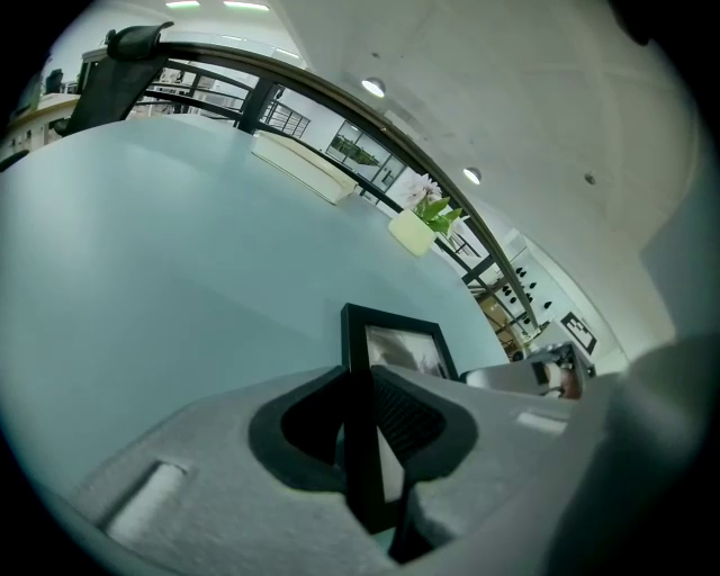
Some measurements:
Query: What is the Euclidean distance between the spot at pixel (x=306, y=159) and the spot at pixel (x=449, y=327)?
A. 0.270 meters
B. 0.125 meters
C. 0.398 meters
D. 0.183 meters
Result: C. 0.398 meters
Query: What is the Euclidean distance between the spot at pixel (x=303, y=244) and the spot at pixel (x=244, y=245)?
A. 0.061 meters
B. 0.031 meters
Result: A. 0.061 meters
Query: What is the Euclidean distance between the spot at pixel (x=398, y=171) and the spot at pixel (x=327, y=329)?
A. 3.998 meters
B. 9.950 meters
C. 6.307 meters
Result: C. 6.307 meters
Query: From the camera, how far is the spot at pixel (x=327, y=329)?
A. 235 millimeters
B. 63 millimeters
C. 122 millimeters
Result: C. 122 millimeters
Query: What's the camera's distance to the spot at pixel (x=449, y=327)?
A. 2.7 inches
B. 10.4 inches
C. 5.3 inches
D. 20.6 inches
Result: B. 10.4 inches
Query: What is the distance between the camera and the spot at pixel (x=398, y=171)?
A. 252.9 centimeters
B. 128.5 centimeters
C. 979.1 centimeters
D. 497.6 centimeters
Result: D. 497.6 centimeters
